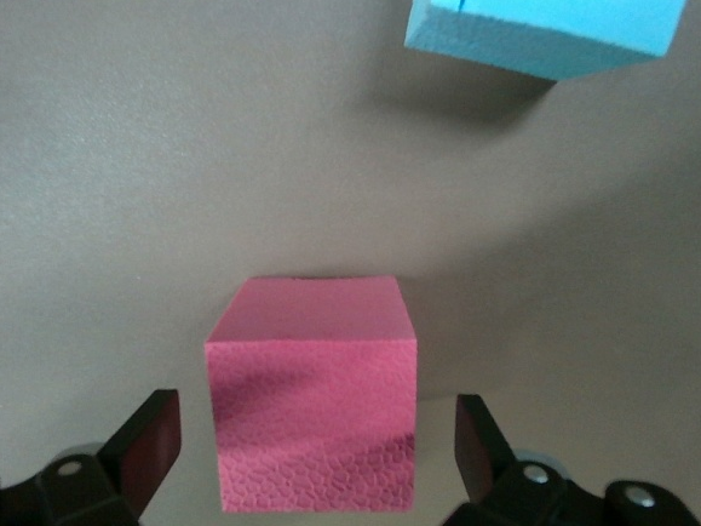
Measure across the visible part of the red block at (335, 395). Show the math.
Real size ≈ 5.9 cm
Edges: (211, 395), (415, 395)
Size in the image = 415 − 211 = 204 px
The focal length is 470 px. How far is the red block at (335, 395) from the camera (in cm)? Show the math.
Depth = focal length × real size / size in the image = 470 × 5.9 / 204 = 13.6 cm
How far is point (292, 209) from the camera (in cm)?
18.1
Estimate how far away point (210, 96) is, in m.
0.171
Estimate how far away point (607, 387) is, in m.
0.200
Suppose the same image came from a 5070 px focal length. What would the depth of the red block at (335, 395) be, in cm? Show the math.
Depth = focal length × real size / size in the image = 5070 × 5.9 / 204 = 146.6 cm
